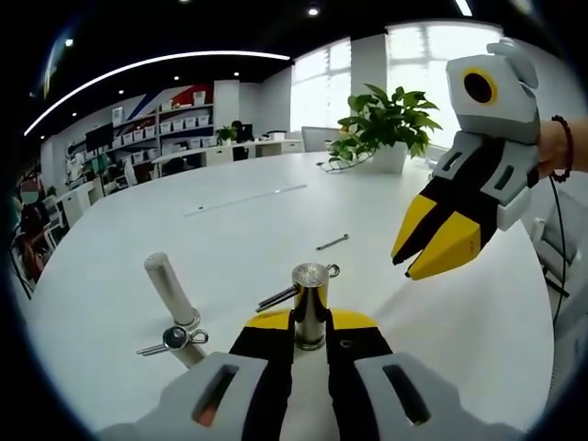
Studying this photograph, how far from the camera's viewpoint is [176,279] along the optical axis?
116 millimetres

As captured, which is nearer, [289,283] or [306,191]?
[289,283]

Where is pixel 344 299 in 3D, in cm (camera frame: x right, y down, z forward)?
(3.5, 6.8, 16.3)

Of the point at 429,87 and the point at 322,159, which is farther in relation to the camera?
the point at 429,87

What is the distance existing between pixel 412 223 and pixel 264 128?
6060mm

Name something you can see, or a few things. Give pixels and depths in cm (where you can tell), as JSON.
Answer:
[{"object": "thin looped wire cotter pin", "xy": [278, 296]}, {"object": "short capped steel pin", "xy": [310, 292], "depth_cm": 9.4}]

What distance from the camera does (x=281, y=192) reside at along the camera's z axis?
1.424 ft

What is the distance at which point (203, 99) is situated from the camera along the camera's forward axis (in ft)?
12.536

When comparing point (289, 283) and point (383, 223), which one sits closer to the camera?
point (289, 283)

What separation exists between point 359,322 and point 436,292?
0.133 m

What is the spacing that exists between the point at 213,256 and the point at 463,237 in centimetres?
24.1

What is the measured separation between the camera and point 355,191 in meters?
0.450

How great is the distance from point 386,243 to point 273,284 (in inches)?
6.18

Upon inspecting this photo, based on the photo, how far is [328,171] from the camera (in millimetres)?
651

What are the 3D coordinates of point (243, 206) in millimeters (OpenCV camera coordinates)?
(-120, -34, 361)

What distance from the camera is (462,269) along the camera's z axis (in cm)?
18.5

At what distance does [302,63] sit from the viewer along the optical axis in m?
3.387

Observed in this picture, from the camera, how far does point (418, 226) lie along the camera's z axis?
0.108 meters
